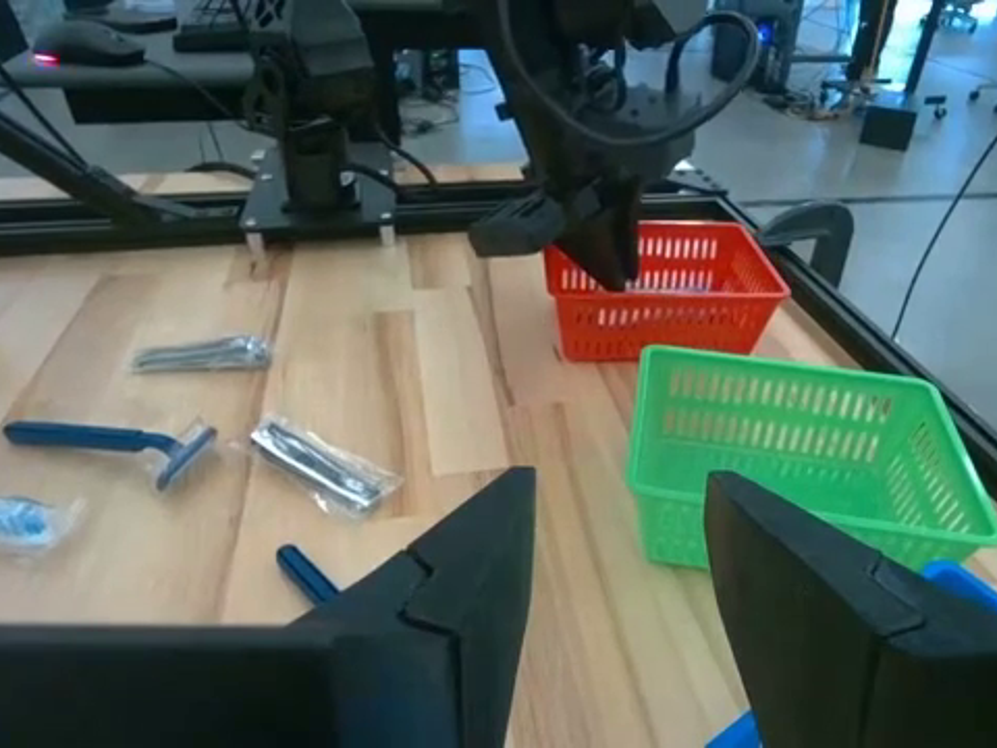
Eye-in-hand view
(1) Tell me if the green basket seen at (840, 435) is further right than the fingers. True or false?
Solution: True
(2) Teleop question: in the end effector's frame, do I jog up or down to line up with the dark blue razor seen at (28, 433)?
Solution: Down
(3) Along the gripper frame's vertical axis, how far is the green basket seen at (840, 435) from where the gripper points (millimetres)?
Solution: Down by 105mm
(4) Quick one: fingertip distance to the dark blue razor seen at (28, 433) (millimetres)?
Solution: 383mm
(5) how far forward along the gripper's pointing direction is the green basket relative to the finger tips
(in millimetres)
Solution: 241mm
